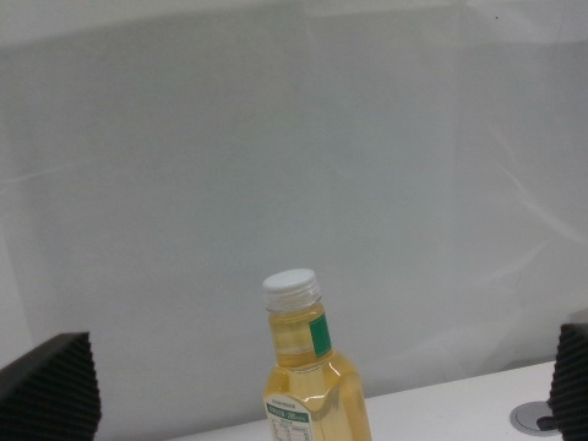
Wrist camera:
Checking: how far is the small round grey fitting @ [540, 418] from my camera right now? Roughly is fine. Don't use digits. Twenty inches.
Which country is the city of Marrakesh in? Marrakesh is in Morocco.
How far away does point [518, 30] sit from the point where this was shot? Roughly is fine. Don't use digits. Twenty-two inches.
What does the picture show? A clear bottle of yellow liquid with a white cap stands in front of a plain grey-white backdrop.
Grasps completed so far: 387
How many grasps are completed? 387 grasps
Depth to point [30, 206], please. Roughly is fine. Don't use digits. Twenty-two inches.
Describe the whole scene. A bottle of yellow liquid with a white cap and a green and white label stands near a white surface, with a pale grey sheet-like backdrop behind it. Dark ridged gripper fingers show at the left and right edges. A small round grey fitting sits on the white surface at the right.
